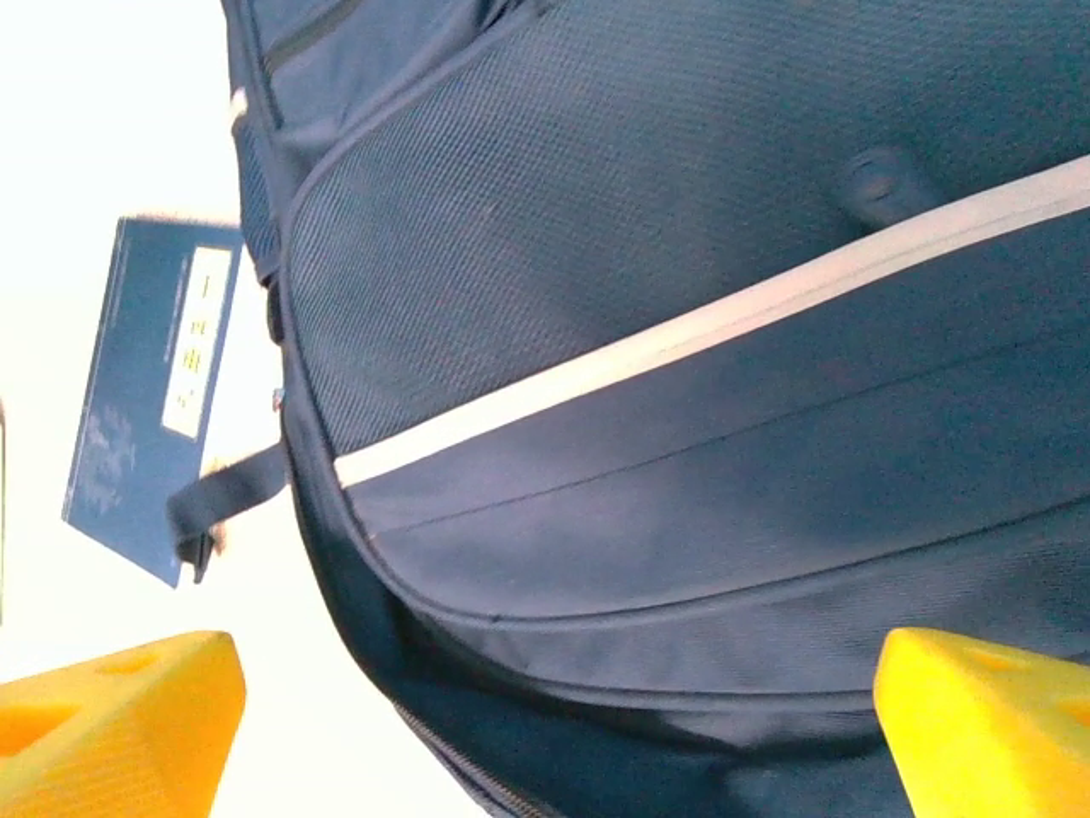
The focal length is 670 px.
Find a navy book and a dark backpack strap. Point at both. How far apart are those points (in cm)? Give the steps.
Navy book: at (172, 268), depth ≈ 37.1 cm
Dark backpack strap: at (229, 493), depth ≈ 31.0 cm
Gap across the image ≈ 13.3 cm
Depth gap = 37.1 - 31.0 = 6.1 cm
Total distance = √(gap across the image² + depth gap²) = √(13.3² + 6.1²) = 14.6 cm
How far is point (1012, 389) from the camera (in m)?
0.13
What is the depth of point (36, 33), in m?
0.46
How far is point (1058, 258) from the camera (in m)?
0.12
